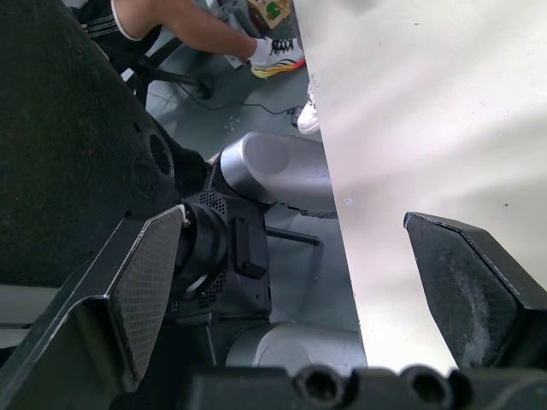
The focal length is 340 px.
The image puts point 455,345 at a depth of 7.8 cm.
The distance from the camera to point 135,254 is 7.0 cm.
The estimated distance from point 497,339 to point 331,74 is 19.0 cm.
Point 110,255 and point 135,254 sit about 0.5 cm from each other.
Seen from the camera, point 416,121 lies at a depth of 17.5 cm.
